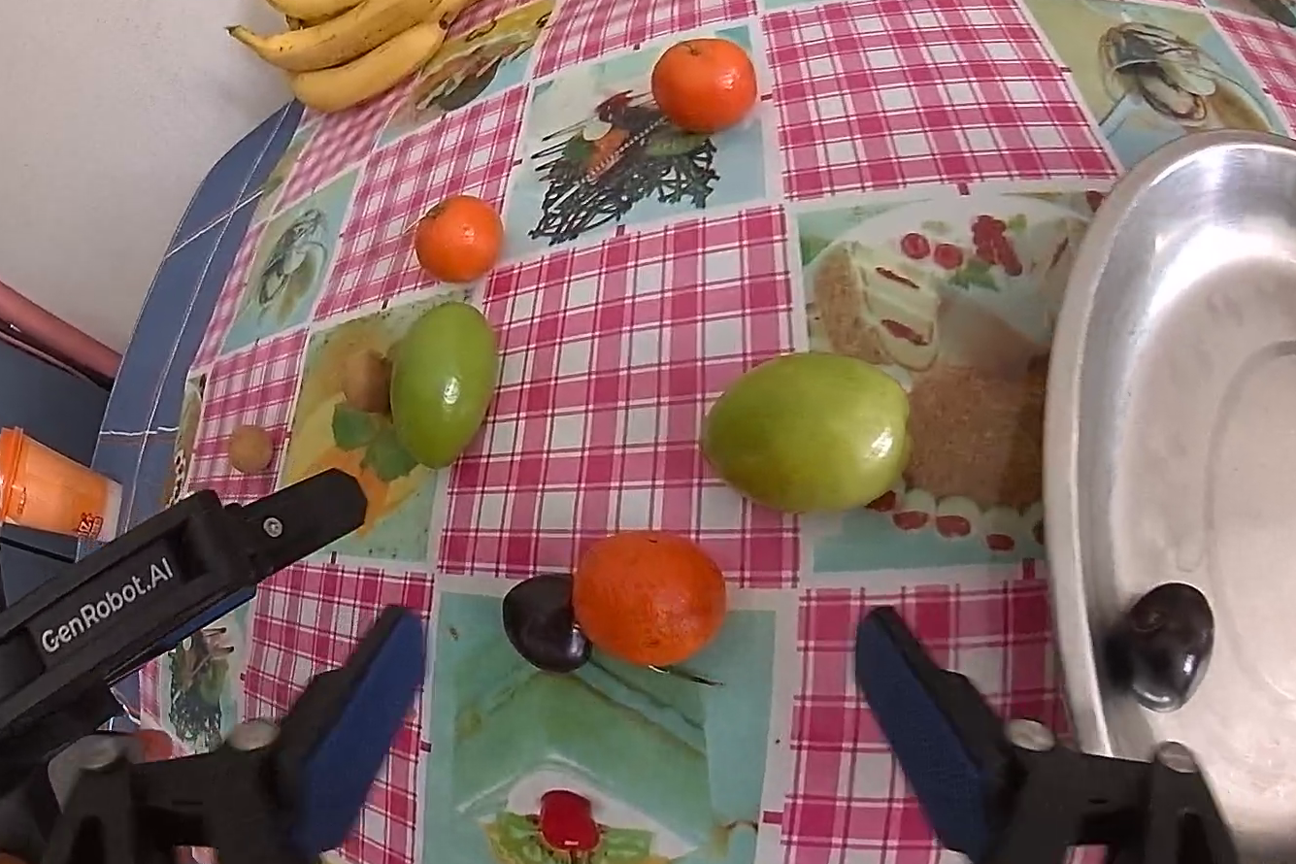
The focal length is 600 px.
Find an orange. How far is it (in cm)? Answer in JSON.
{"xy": [646, 591], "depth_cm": 13.4}
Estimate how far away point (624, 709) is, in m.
0.16
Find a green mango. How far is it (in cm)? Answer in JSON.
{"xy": [808, 429], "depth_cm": 12.8}
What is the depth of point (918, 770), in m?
0.07
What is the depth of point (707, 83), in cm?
18.4
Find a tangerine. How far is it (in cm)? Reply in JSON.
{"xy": [456, 241], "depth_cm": 21.5}
